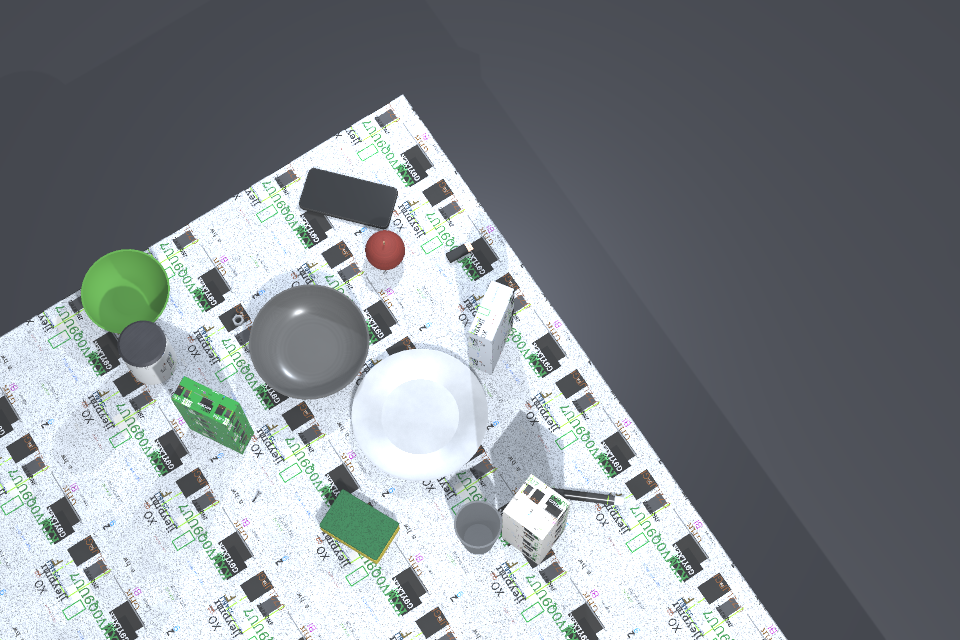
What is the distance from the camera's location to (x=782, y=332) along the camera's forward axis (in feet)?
11.64

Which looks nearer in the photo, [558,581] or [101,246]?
[558,581]

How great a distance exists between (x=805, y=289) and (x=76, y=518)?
4.911 ft

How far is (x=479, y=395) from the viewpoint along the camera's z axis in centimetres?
286.7

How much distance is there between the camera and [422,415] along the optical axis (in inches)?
113.06

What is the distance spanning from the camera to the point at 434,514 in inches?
111.39

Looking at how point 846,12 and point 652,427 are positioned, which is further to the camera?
point 846,12

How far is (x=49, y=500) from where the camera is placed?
9.313 ft

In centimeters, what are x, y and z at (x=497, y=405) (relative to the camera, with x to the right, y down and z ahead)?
(2.7, 13.3, 288.0)

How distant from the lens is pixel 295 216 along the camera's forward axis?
2.98m

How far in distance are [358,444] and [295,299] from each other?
25.5cm

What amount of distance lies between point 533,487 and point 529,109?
1246mm

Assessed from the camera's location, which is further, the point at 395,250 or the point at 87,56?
the point at 87,56

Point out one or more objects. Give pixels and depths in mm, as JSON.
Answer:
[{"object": "box", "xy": [213, 415], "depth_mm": 2687}, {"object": "plug", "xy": [459, 252], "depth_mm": 2945}]

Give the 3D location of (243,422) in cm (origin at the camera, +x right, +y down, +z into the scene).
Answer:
(-35.5, 15.4, 277.2)

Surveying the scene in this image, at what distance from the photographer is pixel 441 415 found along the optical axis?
2.87m

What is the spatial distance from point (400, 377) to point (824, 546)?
3.247 ft

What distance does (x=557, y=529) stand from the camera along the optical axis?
8.879ft
